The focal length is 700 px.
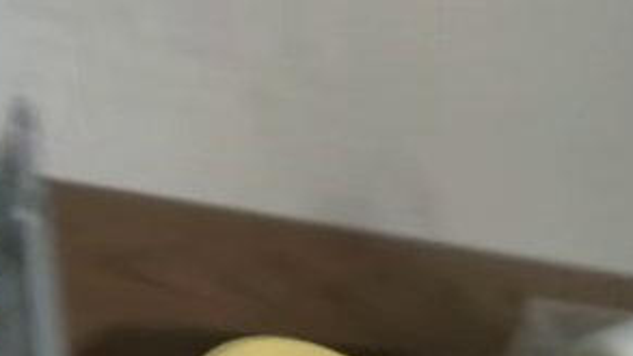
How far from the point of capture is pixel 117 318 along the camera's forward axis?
463 mm

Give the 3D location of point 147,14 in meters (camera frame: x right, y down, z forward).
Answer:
(-0.127, -0.122, 0.526)

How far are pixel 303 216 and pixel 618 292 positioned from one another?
0.427m

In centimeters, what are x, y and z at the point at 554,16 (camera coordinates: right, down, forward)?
(20.2, -13.8, 66.0)

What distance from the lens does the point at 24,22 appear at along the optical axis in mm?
495

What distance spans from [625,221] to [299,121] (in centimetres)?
45.1

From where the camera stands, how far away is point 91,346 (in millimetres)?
430

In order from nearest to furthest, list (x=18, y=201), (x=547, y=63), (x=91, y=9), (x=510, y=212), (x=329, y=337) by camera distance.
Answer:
(x=18, y=201)
(x=91, y=9)
(x=329, y=337)
(x=547, y=63)
(x=510, y=212)

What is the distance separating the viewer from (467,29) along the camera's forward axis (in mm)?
636

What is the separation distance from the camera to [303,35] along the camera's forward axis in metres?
0.584

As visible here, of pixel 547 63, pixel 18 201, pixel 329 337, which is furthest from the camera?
pixel 547 63

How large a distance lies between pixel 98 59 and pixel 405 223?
36.2cm

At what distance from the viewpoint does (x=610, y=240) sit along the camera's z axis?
87.9 centimetres

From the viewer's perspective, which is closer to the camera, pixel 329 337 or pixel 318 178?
pixel 329 337

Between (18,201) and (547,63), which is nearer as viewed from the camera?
(18,201)

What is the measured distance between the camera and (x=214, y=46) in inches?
22.04

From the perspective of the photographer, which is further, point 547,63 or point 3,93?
point 547,63

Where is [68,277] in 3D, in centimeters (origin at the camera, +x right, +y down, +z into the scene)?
(-17.7, 7.0, 47.8)

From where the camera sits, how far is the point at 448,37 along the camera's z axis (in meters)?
0.634

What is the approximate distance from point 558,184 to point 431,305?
222mm

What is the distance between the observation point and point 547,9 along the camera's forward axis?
655mm

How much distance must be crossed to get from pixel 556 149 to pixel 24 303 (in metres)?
0.580
